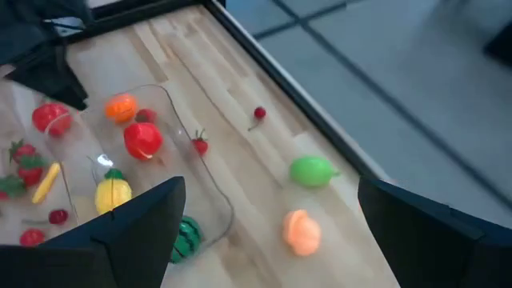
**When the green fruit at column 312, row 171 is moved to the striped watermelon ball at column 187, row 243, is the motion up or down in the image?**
down

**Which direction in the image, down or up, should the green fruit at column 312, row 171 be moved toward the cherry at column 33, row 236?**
down

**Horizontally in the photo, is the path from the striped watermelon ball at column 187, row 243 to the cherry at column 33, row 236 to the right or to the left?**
left

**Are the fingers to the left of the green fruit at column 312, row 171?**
yes

